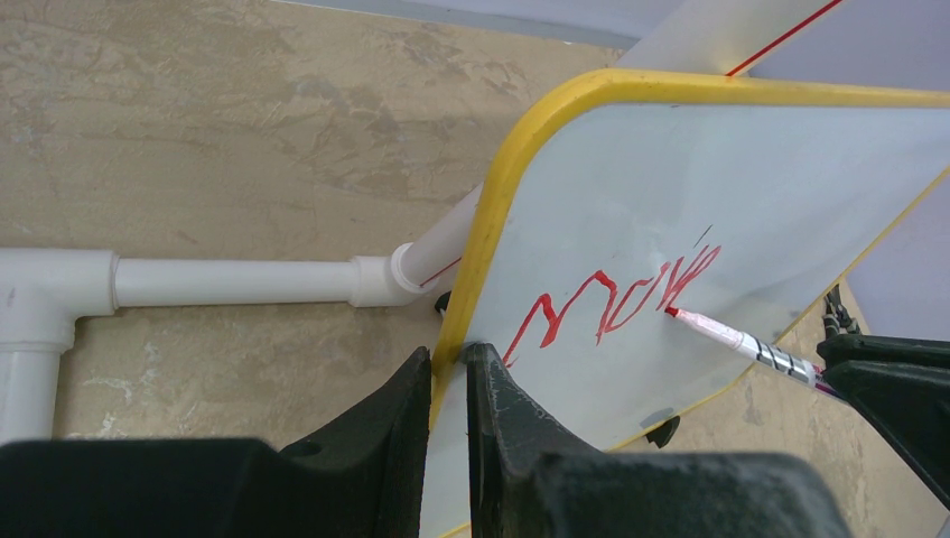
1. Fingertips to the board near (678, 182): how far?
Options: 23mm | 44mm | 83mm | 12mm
83mm
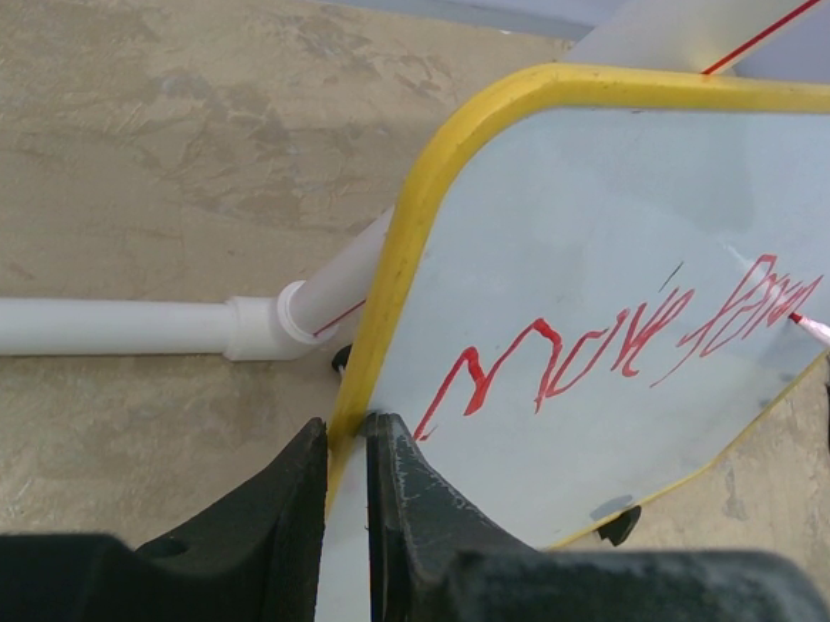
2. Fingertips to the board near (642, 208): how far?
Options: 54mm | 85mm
85mm
